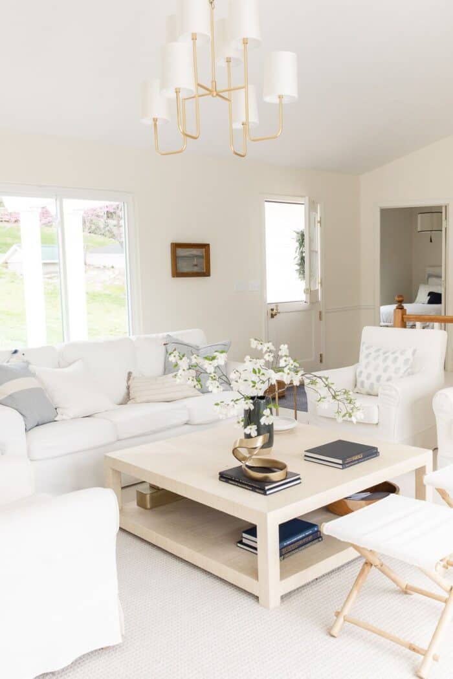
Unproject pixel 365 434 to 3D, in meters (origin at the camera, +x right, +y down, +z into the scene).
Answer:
(0.94, 0.64, 4.43)

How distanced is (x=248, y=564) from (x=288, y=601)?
232 millimetres

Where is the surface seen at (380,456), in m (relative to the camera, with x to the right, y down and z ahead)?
(0.76, 0.58, 3.25)

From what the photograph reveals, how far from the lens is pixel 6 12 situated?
3.73 m

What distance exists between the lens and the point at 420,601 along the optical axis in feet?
8.79

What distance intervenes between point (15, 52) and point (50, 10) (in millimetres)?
480

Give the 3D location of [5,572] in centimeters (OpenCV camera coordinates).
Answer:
(-67, 70, 198)

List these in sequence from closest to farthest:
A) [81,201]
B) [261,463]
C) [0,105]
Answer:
1. [261,463]
2. [0,105]
3. [81,201]

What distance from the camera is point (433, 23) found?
4730 millimetres

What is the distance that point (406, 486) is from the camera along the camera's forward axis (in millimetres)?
3938

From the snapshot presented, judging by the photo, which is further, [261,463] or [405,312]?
[405,312]

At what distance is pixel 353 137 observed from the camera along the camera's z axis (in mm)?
6918

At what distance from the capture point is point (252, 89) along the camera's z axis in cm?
347

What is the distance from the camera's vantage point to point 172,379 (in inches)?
185

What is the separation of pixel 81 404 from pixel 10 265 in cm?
171

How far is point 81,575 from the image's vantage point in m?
2.19

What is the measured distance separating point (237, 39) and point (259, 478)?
1.93 m

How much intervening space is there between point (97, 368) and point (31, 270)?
1.29 metres

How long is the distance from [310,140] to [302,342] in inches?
90.3

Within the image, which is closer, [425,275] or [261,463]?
[261,463]

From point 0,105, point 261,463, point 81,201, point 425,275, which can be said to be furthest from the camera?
point 425,275

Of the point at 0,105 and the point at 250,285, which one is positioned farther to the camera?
the point at 250,285

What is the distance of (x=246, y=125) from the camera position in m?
3.35
